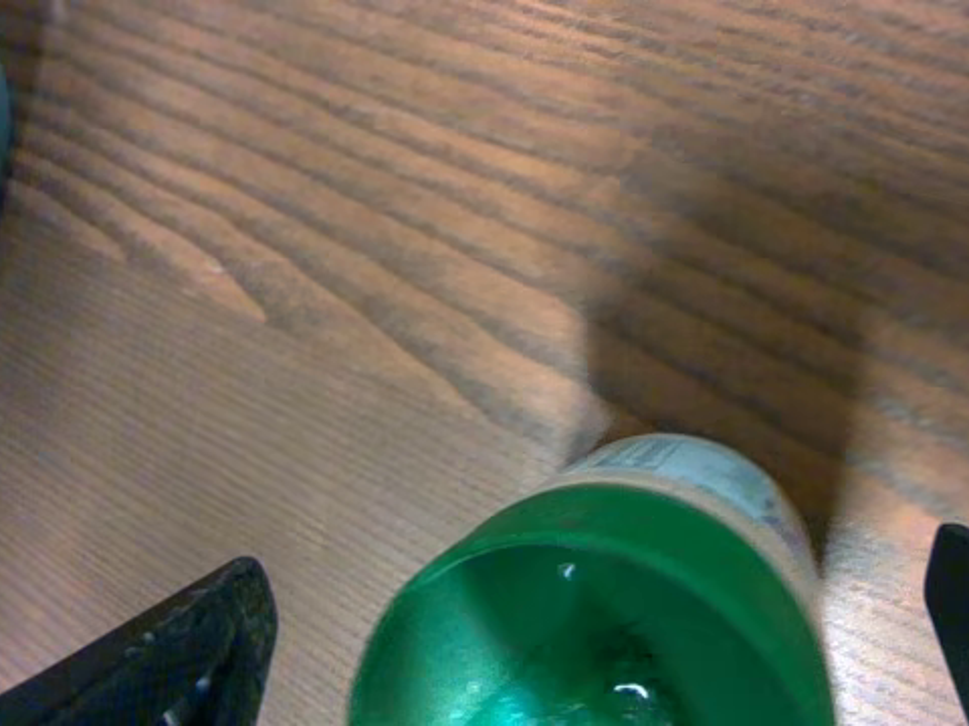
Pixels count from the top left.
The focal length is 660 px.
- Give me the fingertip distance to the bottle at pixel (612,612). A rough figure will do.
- ~2 cm.
